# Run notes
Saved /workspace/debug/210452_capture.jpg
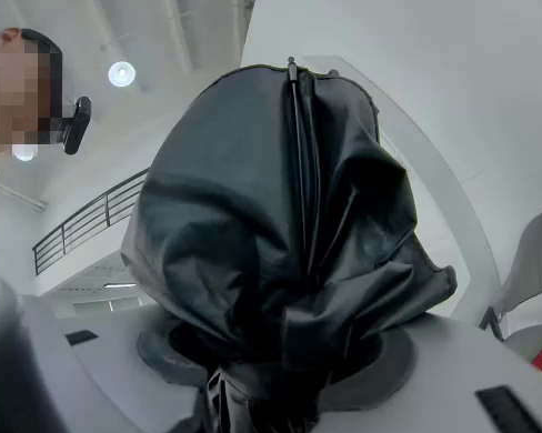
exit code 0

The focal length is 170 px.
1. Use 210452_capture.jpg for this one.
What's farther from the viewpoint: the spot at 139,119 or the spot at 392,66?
the spot at 139,119
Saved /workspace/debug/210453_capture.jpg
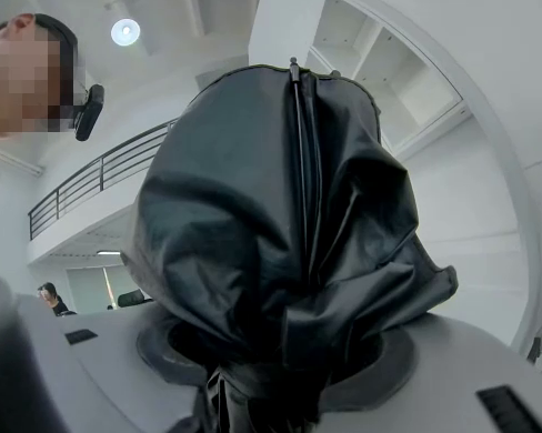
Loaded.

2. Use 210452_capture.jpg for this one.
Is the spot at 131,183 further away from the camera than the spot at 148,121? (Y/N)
N
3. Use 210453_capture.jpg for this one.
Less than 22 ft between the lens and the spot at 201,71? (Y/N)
Y
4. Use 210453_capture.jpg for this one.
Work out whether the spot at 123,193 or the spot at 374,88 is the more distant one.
the spot at 123,193
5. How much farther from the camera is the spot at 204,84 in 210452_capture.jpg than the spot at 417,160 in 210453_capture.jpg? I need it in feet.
9.5 ft
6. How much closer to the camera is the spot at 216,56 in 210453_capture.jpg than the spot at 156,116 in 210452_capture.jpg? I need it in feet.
1.5 ft
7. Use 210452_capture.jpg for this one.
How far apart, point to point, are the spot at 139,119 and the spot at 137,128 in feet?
0.8 ft
